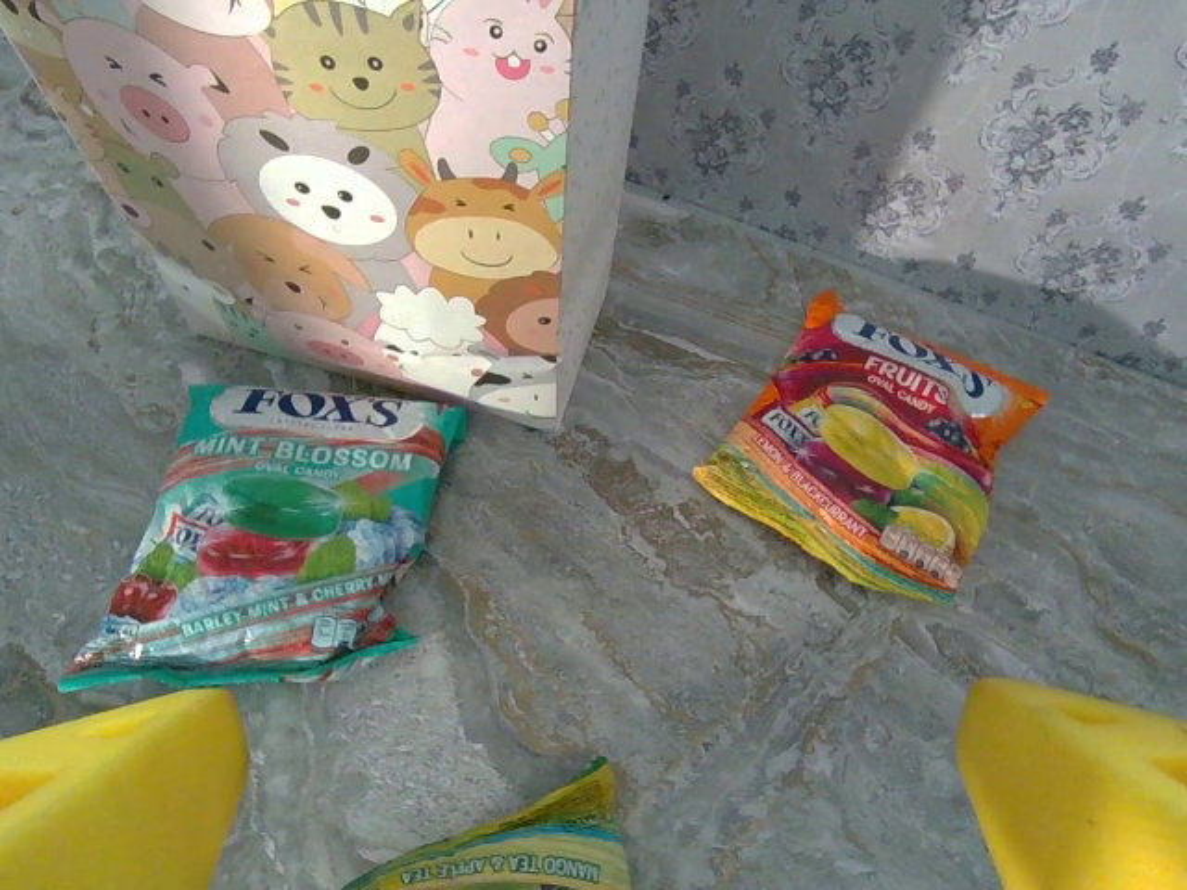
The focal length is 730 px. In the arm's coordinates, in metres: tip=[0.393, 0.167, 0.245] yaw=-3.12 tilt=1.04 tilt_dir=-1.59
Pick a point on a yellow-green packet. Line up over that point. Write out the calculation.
Yellow-green packet: pixel (501, 857)
Spot straight below the gripper: (560, 856)
Offset right in the image ~ -0.021 m
Offset up in the image ~ -0.001 m
Image right, in the arm's axes = (cos(yaw), sin(yaw)) = (cos(-3.12), sin(-3.12)) = (-1.000, -0.022)
Image up, in the arm's axes = (-sin(yaw), cos(yaw)) = (0.022, -1.000)
Move = offset right * image right + offset up * image up = -0.021 * (-1.000, -0.022) + (-0.001) * (0.022, -1.000) = (0.021, 0.001) m
New position = tip + move = (0.393, 0.167) + (0.021, 0.001) = (0.414, 0.168) m
Length of the move = sqrt(0.021**2 + 0.001**2) = 0.021 m
Lined up already (within 0.02 m)? 0.021 >= 0.02, so no
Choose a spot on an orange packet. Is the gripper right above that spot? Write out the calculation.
Orange packet: pixel (872, 445)
Spot straight below the gripper: (560, 856)
Offset right in the image ~ 0.148 m
Offset up in the image ~ 0.173 m
Image right, in the arm's axes = (cos(yaw), sin(yaw)) = (cos(-3.12), sin(-3.12)) = (-1.000, -0.022)
Image up, in the arm's axes = (-sin(yaw), cos(yaw)) = (0.022, -1.000)
Move = offset right * image right + offset up * image up = 0.148 * (-1.000, -0.022) + 0.173 * (0.022, -1.000) = (-0.144, -0.176) m
New position = tip + move = (0.393, 0.167) + (-0.144, -0.176) = (0.249, -0.009) m
Length of the move = sqrt((-0.144)**2 + (-0.176)**2) = 0.227 m
Lined up (within 0.02 m)? 0.227 >= 0.02, so no
